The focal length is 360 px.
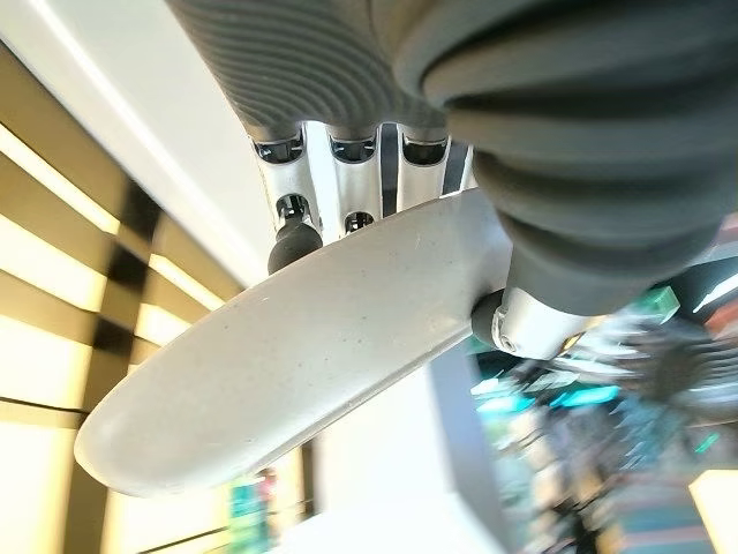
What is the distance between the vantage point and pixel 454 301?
109mm

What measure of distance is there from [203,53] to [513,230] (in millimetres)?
67

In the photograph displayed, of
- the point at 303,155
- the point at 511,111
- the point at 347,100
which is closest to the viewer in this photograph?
the point at 511,111

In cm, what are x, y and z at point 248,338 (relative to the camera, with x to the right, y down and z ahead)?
(-3.1, 1.0, 8.6)

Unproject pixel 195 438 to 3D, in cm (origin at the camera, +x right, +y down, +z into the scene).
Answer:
(-4.5, 3.4, 9.0)

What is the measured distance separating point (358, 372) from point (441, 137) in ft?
0.246

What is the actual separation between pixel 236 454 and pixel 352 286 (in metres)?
0.055

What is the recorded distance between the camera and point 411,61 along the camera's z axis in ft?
0.202

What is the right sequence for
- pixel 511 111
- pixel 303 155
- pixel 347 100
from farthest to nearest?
pixel 303 155 → pixel 347 100 → pixel 511 111

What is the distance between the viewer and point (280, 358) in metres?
0.089

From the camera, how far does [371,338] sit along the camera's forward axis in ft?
0.325

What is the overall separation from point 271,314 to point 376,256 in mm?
30

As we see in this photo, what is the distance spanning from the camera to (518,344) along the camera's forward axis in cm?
9.5

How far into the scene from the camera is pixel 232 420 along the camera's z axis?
0.090 meters

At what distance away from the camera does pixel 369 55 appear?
0.069 m

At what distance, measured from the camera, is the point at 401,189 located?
0.134 metres

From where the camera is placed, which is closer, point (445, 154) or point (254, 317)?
point (254, 317)

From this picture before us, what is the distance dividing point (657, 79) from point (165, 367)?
0.101 metres

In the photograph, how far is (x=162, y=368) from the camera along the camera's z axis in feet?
0.273

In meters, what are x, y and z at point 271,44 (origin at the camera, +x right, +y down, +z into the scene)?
(-0.018, -0.043, 0.061)

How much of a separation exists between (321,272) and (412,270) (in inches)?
1.04

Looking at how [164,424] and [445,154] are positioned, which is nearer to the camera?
[164,424]
